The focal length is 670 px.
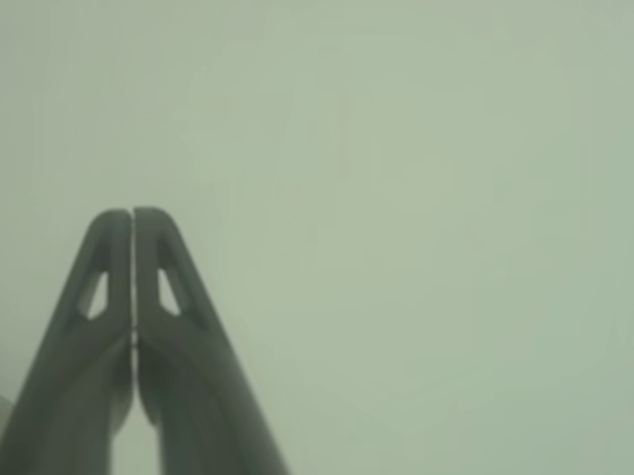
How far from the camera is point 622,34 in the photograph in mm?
715

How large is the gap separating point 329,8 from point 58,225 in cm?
38.2

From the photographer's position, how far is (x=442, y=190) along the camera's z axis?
790 mm

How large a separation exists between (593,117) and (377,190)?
0.228 m

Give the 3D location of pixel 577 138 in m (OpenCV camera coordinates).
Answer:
(0.268, -0.106, 0.777)

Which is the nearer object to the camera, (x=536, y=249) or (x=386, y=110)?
(x=386, y=110)

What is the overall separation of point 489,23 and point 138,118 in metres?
0.353

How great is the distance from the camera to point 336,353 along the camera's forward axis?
91.3 cm

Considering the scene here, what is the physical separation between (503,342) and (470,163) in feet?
0.896

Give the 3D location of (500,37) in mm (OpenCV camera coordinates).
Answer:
(175, -196, 693)

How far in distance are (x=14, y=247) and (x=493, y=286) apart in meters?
0.577

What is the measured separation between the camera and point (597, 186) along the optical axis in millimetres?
820

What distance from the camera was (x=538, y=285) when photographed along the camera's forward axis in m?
0.892

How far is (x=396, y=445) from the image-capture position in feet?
3.386

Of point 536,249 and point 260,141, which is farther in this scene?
point 536,249

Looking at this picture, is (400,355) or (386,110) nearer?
(386,110)

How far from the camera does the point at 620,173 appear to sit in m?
0.814

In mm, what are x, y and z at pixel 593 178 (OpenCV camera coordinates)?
(294, -67, 813)

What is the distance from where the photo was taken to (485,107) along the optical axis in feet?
2.413

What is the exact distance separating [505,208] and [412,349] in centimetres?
22.4

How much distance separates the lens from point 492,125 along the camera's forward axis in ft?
2.463
